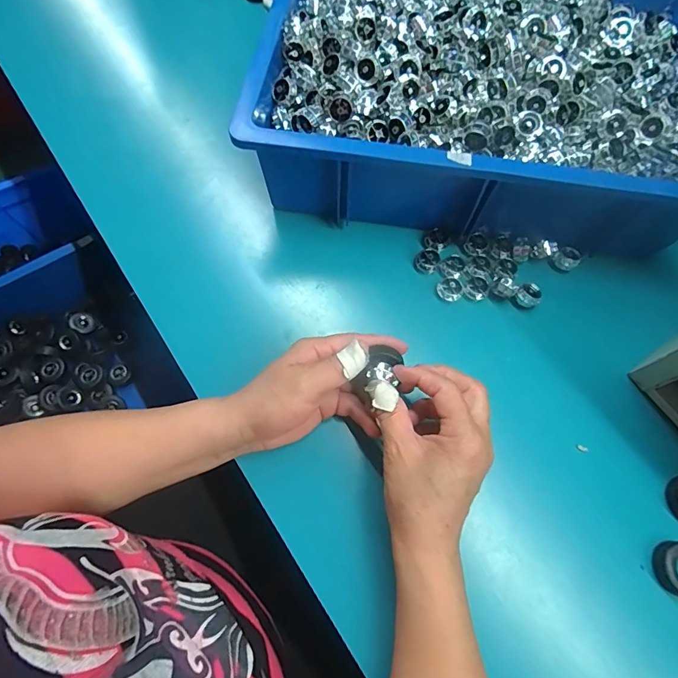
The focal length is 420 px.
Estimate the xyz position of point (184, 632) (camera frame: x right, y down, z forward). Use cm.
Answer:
(-9.6, 18.3, 27.0)

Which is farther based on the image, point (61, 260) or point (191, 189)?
point (61, 260)

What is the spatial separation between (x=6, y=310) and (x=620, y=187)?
0.780 m

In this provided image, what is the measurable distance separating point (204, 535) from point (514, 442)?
0.403 metres

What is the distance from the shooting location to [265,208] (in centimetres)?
45.2

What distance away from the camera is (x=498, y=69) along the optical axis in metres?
0.397

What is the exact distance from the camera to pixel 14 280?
60.4 centimetres

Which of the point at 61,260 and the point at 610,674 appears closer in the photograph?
the point at 610,674

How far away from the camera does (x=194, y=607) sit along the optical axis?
11.41 inches

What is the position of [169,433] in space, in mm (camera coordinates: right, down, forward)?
(-124, 69, 313)

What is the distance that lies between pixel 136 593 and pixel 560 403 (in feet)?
1.183

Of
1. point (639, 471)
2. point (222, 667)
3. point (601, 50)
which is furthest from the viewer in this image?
point (601, 50)

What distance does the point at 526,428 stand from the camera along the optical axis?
374 millimetres

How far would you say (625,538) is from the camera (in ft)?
1.125

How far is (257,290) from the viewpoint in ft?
1.414

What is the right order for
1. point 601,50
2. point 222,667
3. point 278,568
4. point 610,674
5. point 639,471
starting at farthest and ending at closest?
point 278,568
point 601,50
point 639,471
point 610,674
point 222,667

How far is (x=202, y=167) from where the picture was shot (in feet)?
1.588

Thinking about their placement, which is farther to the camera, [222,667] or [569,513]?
[569,513]

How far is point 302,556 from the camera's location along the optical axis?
0.350m

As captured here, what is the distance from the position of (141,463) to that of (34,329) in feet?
1.585

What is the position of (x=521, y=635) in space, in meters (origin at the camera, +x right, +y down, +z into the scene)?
(0.136, 0.220, 0.320)

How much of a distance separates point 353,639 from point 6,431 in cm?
29.4

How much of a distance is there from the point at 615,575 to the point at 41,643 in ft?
1.258
